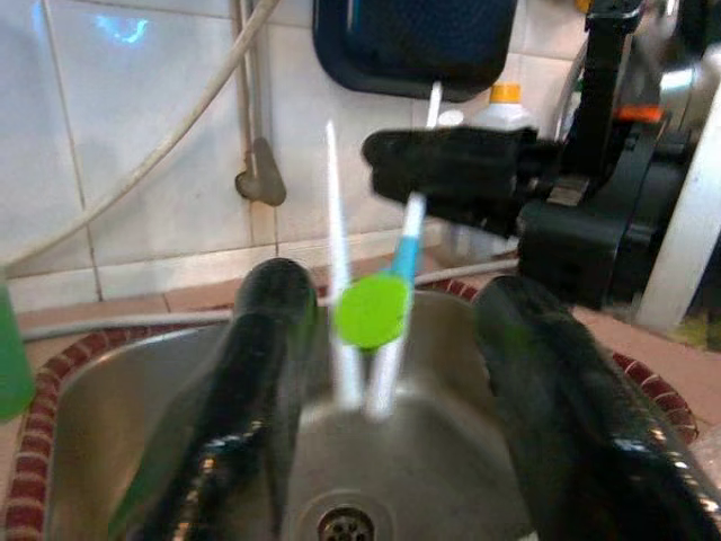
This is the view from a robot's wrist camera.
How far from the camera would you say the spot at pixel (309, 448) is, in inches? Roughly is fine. The depth is 19 in.
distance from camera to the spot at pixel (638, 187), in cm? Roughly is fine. About 12 cm.
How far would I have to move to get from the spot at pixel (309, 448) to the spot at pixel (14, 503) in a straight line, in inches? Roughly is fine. Approximately 11 in.
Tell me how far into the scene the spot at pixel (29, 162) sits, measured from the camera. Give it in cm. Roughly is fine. I'd estimate 40 cm.
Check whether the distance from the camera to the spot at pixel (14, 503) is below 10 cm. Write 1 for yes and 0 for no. 0
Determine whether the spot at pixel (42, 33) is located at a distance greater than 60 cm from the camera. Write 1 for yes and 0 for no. 0
